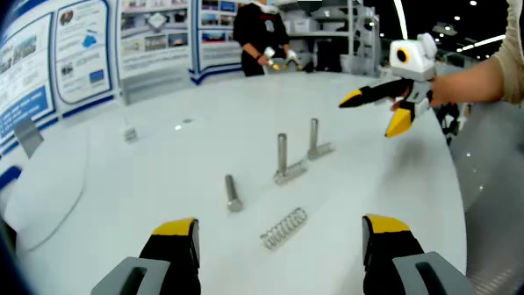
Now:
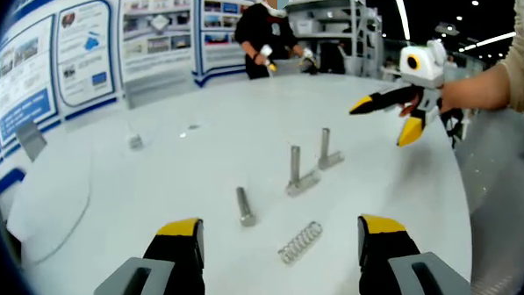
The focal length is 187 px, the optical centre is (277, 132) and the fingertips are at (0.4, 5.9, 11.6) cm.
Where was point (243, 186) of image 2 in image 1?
[231, 174]
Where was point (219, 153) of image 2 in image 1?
[211, 145]
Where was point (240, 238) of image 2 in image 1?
[227, 223]
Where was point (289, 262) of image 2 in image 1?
[271, 248]
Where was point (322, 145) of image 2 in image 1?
[311, 136]
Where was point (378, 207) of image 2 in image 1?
[369, 198]
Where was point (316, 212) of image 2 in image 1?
[303, 201]
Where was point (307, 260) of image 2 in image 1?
[292, 246]
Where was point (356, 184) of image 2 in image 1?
[345, 174]
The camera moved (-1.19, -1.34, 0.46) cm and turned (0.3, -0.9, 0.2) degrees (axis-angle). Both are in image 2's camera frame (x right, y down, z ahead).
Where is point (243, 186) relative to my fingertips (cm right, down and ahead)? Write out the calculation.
Match in image 1: (231, 174)
Lens distortion: too large to triangulate
Estimated depth ≈ 24.6 cm
Right of the camera ≈ -4.6 cm
Down from the camera ≈ 7.4 cm
Offset = (right, down, depth) - fingertips = (-4.6, 7.4, 24.6) - (0.4, 5.9, 11.6) = (-5.0, 1.5, 13.0) cm
Between the fingers? no
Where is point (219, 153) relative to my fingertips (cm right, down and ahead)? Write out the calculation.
Match in image 1: (211, 145)
Lens distortion: small
Corrected for the turn = (211, 145) rotated by (-0.3, 0.9, -0.2) degrees = (214, 146)
Shift in y = 146 - 153 = -7 px, too small to triangulate
Estimated depth ≈ 33.4 cm
Right of the camera ≈ -10.7 cm
Down from the camera ≈ 3.8 cm
Offset = (right, down, depth) - fingertips = (-10.7, 3.8, 33.4) - (0.4, 5.9, 11.6) = (-11.1, -2.1, 21.8) cm
Between the fingers? no
